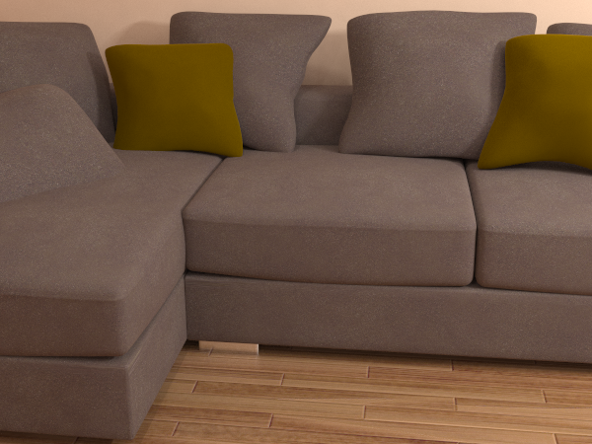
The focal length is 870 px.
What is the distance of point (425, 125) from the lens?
3.50 metres

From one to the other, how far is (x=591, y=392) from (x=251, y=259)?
1201mm

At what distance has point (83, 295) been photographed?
2412 mm

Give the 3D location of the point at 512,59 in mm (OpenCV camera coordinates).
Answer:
(839, -631, 3423)

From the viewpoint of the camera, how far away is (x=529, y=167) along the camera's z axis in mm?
3398

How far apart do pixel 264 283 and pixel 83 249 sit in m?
0.70

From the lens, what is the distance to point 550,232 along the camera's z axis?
2845 mm

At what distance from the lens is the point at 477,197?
10.2ft

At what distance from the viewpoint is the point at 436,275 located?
294 centimetres

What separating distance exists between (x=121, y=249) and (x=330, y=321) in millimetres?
811

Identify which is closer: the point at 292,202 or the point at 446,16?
the point at 292,202

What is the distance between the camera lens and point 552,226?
2.85 metres

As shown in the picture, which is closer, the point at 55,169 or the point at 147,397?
the point at 147,397

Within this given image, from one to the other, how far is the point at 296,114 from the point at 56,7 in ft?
4.59

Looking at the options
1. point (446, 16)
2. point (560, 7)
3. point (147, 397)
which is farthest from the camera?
point (560, 7)

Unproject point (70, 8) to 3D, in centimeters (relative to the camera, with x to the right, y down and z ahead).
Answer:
(-112, -106, 427)

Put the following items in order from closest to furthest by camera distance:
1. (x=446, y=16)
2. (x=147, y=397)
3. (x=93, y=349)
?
(x=93, y=349)
(x=147, y=397)
(x=446, y=16)

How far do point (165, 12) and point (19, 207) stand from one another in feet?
5.51

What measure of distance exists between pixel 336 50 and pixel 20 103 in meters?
1.61

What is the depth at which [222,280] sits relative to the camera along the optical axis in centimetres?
306

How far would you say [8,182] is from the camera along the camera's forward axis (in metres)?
2.98

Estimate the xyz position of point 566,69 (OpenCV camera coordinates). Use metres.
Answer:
(0.99, -0.56, 3.24)

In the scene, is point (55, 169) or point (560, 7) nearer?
point (55, 169)
